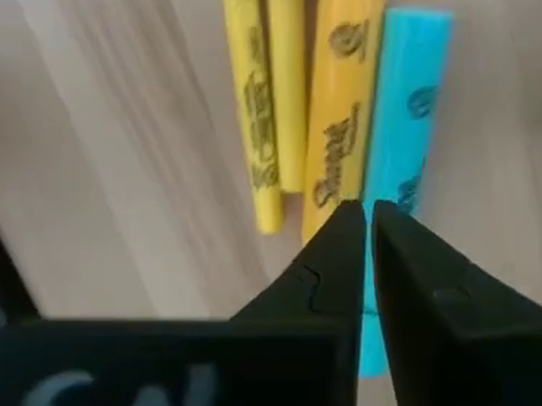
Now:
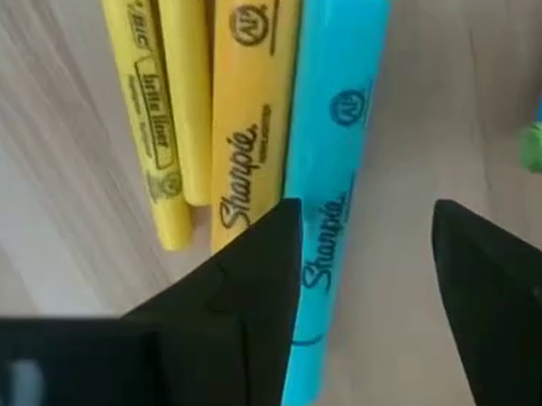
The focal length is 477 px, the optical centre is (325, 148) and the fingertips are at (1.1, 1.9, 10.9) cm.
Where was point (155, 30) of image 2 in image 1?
[265, 48]
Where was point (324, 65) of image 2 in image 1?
[401, 70]
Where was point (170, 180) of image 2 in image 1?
[270, 171]
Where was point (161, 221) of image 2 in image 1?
[260, 208]
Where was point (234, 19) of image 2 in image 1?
[334, 36]
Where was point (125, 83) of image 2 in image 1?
[241, 91]
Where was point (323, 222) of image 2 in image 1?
[400, 201]
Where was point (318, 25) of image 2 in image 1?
[397, 40]
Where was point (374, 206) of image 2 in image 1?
[438, 190]
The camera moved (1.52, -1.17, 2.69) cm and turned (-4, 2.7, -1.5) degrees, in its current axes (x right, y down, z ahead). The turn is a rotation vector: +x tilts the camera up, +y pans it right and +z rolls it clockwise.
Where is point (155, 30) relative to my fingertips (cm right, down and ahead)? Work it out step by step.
Match in image 1: (265, 48)
Lens distortion: small
Corrected for the turn = (265, 48) rotated by (4, -2.7, 1.5) degrees = (244, 10)
Disparity in x = 244 - 155 = 89 px
Pixels from centre = 244 - 325 = -81 px
Depth = (focal length · move right - pixels from centre · move ahead) / disparity = (477 · 1.52 - (-81) · 2.69) / 89 = (725.04 - (-217.89)) / 89 = 942.93 / 89 = 10.6 cm
Right of the camera = (x - centre x) · depth / focal length = (155 - 325) · 10.6 / 477 = -3.8 cm
Down from the camera = (y - centre y) · depth / focal length = (30 - 148) · 10.6 / 477 = -2.6 cm
From the fingertips = (right, down, depth) - fingertips = (-3.8, -2.6, 10.6) - (1.1, 1.9, 10.9) = (-4.9, -4.5, -0.3) cm
Between the fingers? no
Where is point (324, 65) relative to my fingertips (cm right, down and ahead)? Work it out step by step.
Match in image 1: (401, 70)
Lens distortion: small
Corrected for the turn = (401, 70) rotated by (4, -2.7, 1.5) degrees = (381, 38)
Disparity in x = 381 - 324 = 57 px
Pixels from centre = 381 - 325 = 56 px
Depth = (focal length · move right - pixels from centre · move ahead) / disparity = (477 · 1.52 - 56 · 2.69) / 57 = (725.04 - 150.64) / 57 = 574.4 / 57 = 10.1 cm
Right of the camera = (x - centre x) · depth / focal length = (324 - 325) · 10.1 / 477 = 0.0 cm
Down from the camera = (y - centre y) · depth / focal length = (65 - 148) · 10.1 / 477 = -1.8 cm
From the fingertips = (right, down, depth) - fingertips = (0.0, -1.8, 10.1) - (1.1, 1.9, 10.9) = (-1.1, -3.7, -0.8) cm
Between the fingers? no
